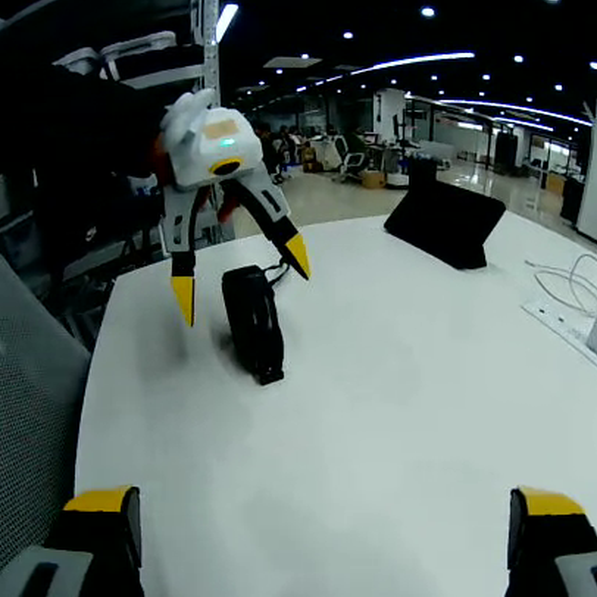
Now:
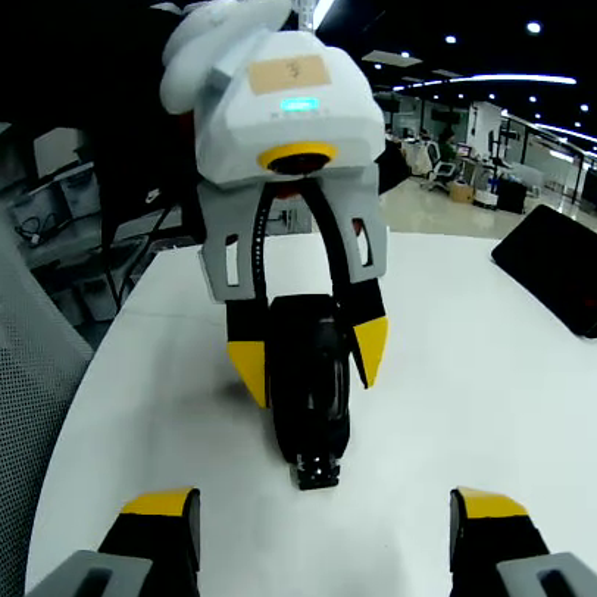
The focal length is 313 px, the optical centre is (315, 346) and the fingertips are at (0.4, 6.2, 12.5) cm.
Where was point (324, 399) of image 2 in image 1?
[263, 317]
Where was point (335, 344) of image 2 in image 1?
[265, 291]
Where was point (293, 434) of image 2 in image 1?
[248, 350]
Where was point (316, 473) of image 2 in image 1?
[269, 370]
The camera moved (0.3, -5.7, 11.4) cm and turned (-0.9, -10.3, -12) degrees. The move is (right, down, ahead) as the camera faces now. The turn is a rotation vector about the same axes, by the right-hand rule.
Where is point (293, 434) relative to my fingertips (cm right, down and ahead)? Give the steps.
Match in image 1: (248, 350)
Lens distortion: small
With the camera's turn undone = (248, 350) rotated by (0.9, 10.3, 12) degrees = (306, 337)
Parallax in y = 337 − 434 = -97 px
Pixels from centre = 337 − 346 = -9 px
Depth = (focal length × move down − pixels from centre × move ahead) ÷ parallax = (313 × (-5.7) − (-9) × 11.4) ÷ (-97) = (-1784.1 − (-102.6)) ÷ (-97) = -1681.5 ÷ (-97) = 17.3 cm
Right of the camera = (x − centre x) × depth ÷ focal length = (293 − 315) × 17.3 ÷ 313 = -1.2 cm
Down from the camera = (y − centre y) × depth ÷ focal length = (434 − 346) × 17.3 ÷ 313 = 4.9 cm
Offset = (right, down, depth) − fingertips = (-1.2, 4.9, 17.3) − (0.4, 6.2, 12.5) = (-1.6, -1.3, 4.8) cm
Between the fingers? no
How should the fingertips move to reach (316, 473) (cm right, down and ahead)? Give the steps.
Match in image 1: (269, 370)
Lens distortion: small
With the camera's turn undone = (269, 370) rotated by (0.9, 10.3, 12) degrees = (322, 361)
Parallax in y = 361 − 473 = -112 px
Pixels from centre = 361 − 346 = 15 px
Depth = (focal length × move down − pixels from centre × move ahead) ÷ parallax = (313 × (-5.7) − 15 × 11.4) ÷ (-112) = (-1784.1 − 171) ÷ (-112) = -1955.1 ÷ (-112) = 17.5 cm
Right of the camera ≈ 0.1 cm
Down from the camera ≈ 7.5 cm
Offset = (right, down, depth) − fingertips = (0.1, 7.5, 17.5) − (0.4, 6.2, 12.5) = (-0.3, 1.3, 5.0) cm
Between the fingers? no
